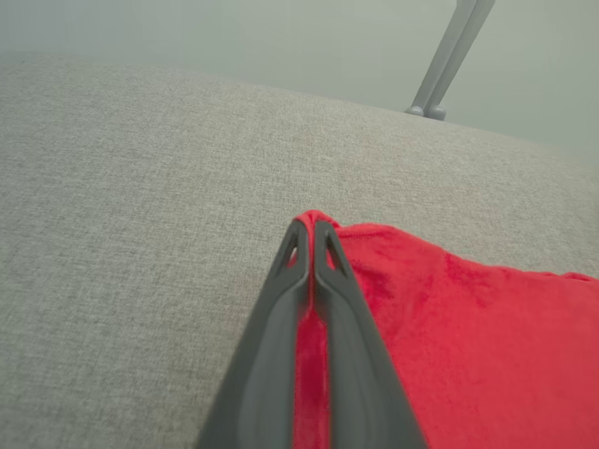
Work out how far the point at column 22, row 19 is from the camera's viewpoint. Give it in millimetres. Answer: 470 millimetres
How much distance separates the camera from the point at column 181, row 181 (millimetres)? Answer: 170 millimetres
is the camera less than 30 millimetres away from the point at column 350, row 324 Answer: No
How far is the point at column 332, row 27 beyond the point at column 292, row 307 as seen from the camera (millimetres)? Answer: 416 millimetres
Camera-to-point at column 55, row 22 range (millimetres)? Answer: 476 millimetres
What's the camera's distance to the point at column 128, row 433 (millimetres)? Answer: 98 millimetres
